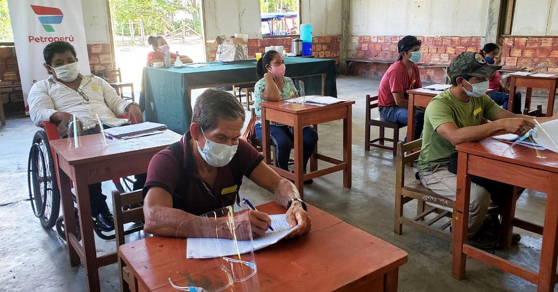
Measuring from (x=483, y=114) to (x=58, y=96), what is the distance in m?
2.79

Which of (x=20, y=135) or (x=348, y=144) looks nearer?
(x=348, y=144)

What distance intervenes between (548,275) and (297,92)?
7.52ft

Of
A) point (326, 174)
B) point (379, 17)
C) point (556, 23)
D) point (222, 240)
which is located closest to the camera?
point (222, 240)

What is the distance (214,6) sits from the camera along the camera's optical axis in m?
8.67

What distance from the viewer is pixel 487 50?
4938mm

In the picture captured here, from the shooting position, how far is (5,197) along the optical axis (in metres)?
3.38

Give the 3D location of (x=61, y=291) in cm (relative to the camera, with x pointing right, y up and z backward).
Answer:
(-110, -74, -213)

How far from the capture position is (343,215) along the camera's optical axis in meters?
2.96

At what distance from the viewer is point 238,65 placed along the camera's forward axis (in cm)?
530

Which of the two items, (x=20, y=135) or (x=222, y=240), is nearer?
(x=222, y=240)

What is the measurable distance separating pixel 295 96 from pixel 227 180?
80.3 inches

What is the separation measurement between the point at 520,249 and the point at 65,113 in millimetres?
2861

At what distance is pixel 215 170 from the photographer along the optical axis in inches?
62.6

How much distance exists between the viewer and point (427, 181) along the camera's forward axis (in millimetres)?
2410

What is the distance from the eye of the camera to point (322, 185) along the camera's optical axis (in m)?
3.55

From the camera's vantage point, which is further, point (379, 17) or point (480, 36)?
point (379, 17)

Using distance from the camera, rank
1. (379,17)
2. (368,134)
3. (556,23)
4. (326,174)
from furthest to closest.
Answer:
1. (379,17)
2. (556,23)
3. (368,134)
4. (326,174)

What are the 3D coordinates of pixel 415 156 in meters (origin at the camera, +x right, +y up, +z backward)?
(0.83, -0.06, -2.54)

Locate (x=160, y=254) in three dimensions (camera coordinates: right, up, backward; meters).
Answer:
(-0.33, -0.30, -1.16)

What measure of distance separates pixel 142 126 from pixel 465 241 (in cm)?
188

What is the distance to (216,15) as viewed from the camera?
873 cm

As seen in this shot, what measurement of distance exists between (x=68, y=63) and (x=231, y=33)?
6.38m
